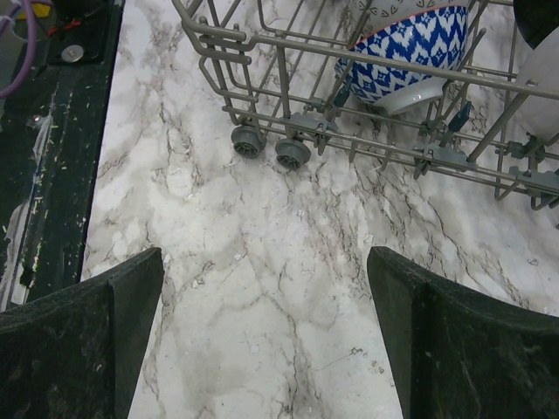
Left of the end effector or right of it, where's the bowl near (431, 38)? right
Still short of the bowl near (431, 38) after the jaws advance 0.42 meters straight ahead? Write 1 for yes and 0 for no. 0
